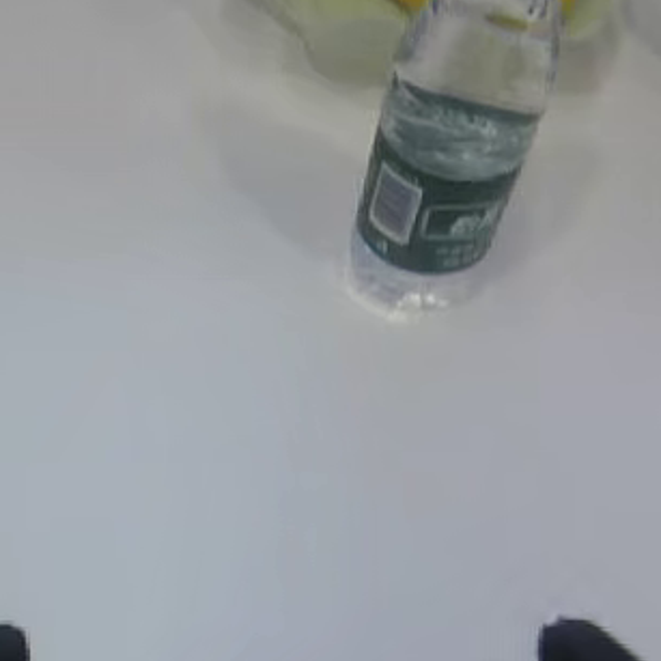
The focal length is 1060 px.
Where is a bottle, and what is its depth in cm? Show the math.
Position in the image: (468, 93)
Endpoints: (383, 103), (528, 144)
Span in the image = √((528 - 383)² + (144 - 103)²) = 151 px
Actual span ≈ 5.6 cm
Depth = focal length × actual span / span in the image = 1060 × 5.6 / 151 = 39.3 cm
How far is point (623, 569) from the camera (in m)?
0.404
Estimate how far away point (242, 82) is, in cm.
54.2
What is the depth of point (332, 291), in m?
0.469
